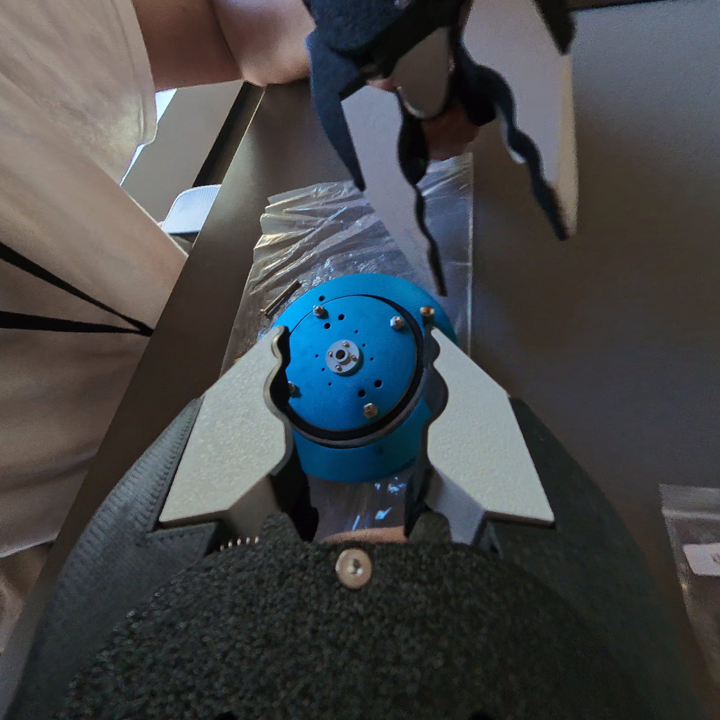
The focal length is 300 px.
- Measured from the camera, is the point at (693, 161) farther than the point at (650, 614)? Return JSON.
- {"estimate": true}
- Where along the depth axis is the point at (559, 509), counting from the camera? Report lengths in centimeters. Return JSON.
- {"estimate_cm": 6.2}
- how far is the point at (559, 509) from the point at (650, 614) in real life
Report lengths in centimeters. Return JSON.
- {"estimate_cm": 1.8}
- Hey, which is nearer the camera, the point at (533, 203) or the point at (682, 551)? Return JSON.
- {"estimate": "point at (682, 551)"}
- Which is further into the scene, the point at (187, 227) or the point at (703, 684)? Return JSON.
- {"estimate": "point at (187, 227)"}
- Give an estimate of the distance between the point at (682, 551) and the point at (703, 684). Report lengths in centimeters. Return JSON.
- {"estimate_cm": 4.2}
